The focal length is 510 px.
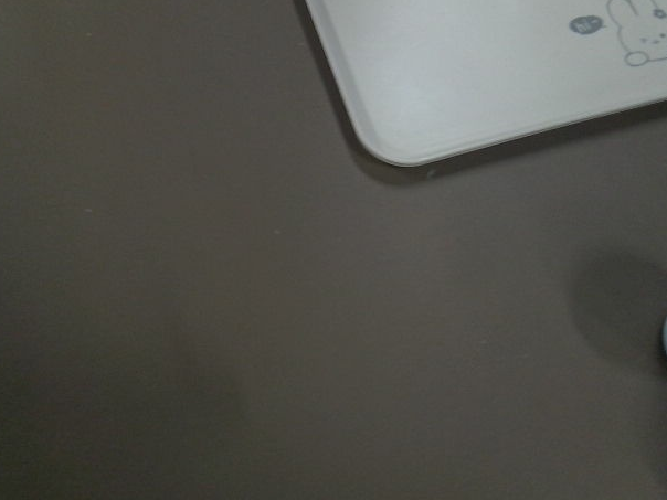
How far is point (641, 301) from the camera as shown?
0.325m

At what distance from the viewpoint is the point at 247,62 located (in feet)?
1.191

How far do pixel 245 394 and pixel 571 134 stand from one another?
0.920ft

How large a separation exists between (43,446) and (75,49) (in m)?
0.261

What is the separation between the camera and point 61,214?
0.325m

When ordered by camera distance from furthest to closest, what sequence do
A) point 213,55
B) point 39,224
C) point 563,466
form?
point 213,55, point 39,224, point 563,466

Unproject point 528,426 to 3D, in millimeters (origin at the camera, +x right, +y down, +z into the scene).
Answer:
(114, 104, 300)

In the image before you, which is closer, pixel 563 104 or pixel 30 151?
pixel 30 151

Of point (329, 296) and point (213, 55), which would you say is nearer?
point (329, 296)

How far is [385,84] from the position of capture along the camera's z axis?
0.361 meters

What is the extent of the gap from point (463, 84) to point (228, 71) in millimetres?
167

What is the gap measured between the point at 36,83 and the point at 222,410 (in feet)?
0.832

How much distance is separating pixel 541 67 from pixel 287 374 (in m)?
0.282

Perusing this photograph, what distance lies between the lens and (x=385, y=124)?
0.352 metres

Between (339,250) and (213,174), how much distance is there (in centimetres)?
9.6

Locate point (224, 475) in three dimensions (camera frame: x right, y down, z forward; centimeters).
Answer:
(-6.0, 12.5, 28.7)

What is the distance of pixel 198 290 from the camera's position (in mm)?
315

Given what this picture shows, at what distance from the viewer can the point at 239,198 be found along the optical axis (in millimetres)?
333

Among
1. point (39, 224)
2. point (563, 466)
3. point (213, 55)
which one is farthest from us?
point (213, 55)

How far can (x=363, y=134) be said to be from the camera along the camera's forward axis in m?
0.345

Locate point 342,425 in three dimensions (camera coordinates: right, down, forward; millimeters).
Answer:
(5, 101, 296)

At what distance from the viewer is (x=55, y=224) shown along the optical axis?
12.72 inches

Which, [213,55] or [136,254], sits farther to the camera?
[213,55]
